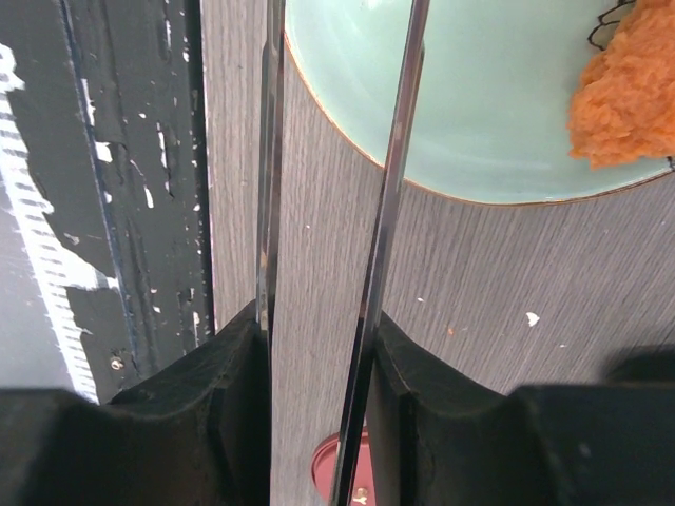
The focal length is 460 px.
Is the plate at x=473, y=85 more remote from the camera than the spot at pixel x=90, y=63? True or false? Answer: False
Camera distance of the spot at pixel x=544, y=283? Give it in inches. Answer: The camera is 9.7 in from the spot at pixel x=544, y=283.
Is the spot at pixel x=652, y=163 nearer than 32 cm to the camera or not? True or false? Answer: True
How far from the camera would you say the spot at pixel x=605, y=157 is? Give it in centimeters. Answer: The spot at pixel x=605, y=157 sits about 16.9 cm away.
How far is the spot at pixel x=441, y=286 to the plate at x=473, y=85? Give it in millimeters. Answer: Best guess: 112 mm.
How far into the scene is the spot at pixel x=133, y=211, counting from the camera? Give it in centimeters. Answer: Maybe 26.8 cm.
